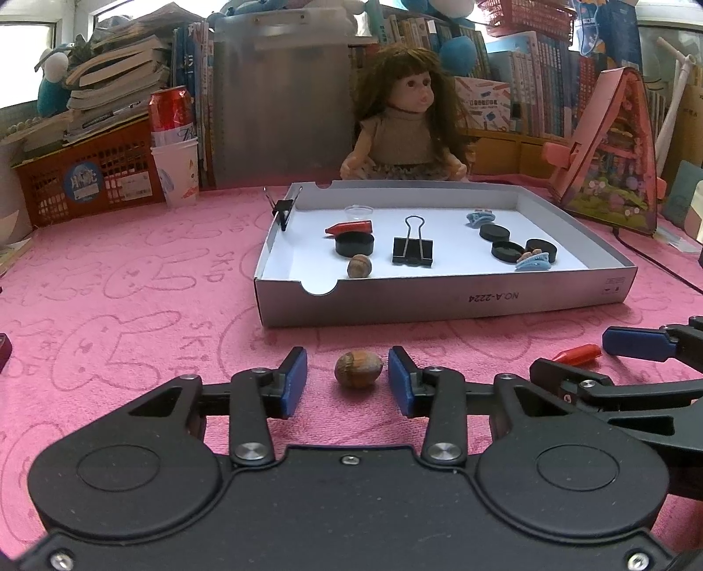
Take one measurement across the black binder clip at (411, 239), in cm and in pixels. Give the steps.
Physical size ≈ 3.2 cm
Edges: (394, 239), (432, 241)
Size in the image = √((432 − 394)² + (241 − 239)²) = 38 px
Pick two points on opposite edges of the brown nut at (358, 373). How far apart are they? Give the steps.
Physical size ≈ 1.9 cm
Edges: (358, 350), (358, 388)
Size in the image = 388 − 350 = 38 px
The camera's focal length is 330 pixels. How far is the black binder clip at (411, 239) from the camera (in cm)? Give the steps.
Distance from the camera = focal length × physical size / size in the image = 330 × 3.2 / 38 = 27.8 cm
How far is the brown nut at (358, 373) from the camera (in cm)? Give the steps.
Distance from the camera = focal length × physical size / size in the image = 330 × 1.9 / 38 = 16.5 cm
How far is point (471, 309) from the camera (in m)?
0.20
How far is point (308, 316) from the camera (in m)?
0.20
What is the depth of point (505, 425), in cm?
7.0
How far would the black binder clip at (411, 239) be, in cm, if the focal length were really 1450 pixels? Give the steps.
Distance from the camera = focal length × physical size / size in the image = 1450 × 3.2 / 38 = 122.1 cm
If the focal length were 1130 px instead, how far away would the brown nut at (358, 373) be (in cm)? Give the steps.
Distance from the camera = focal length × physical size / size in the image = 1130 × 1.9 / 38 = 56.5 cm
